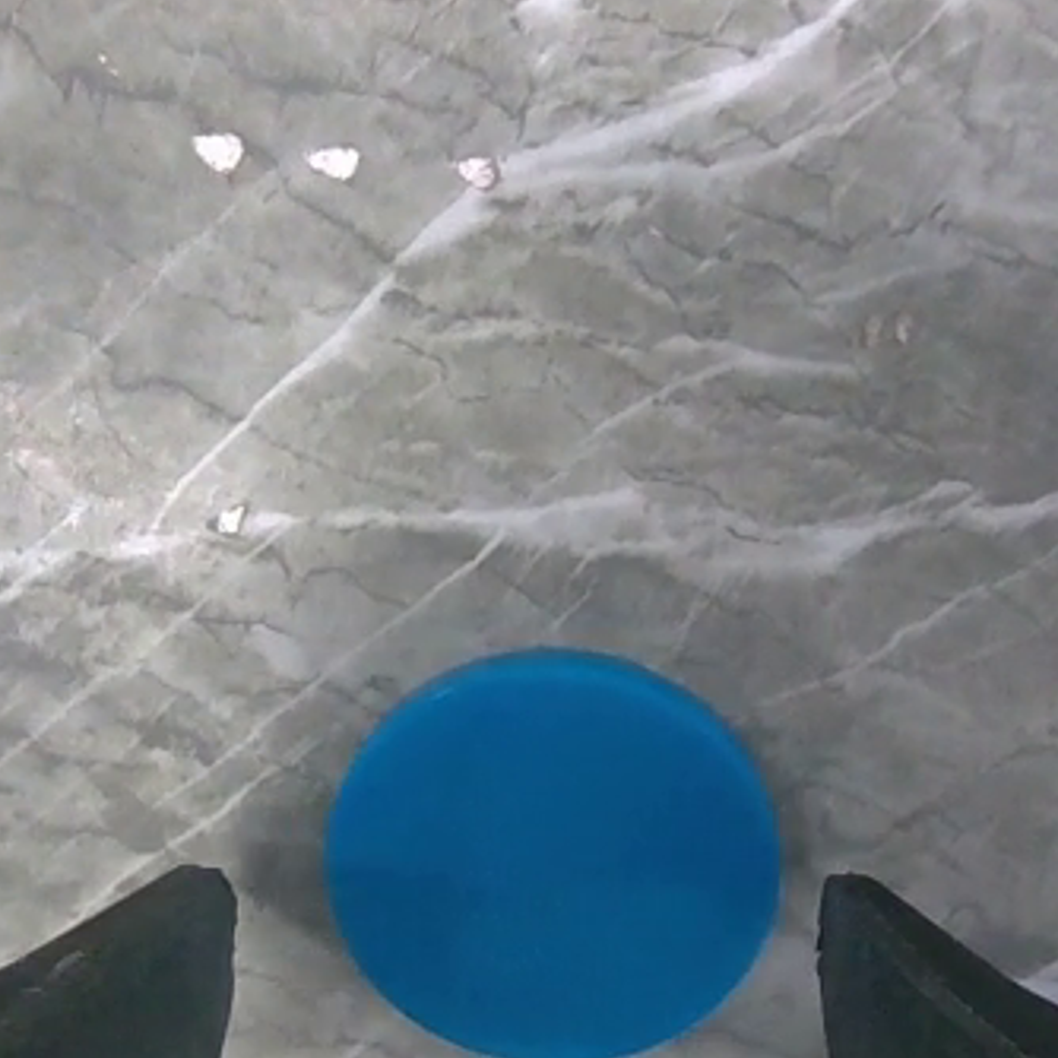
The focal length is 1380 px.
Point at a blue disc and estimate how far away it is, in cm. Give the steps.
Position in the image: (549, 847)
Endpoints: (327, 858), (777, 858)
Span in pixels = 777 - 327 = 450 px
True span ≈ 4.9 cm
Depth = focal length · true span / span in pixels = 1380 · 4.9 / 450 = 15.0 cm
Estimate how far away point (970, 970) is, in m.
0.111
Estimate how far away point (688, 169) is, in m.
0.127
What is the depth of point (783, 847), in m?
0.155
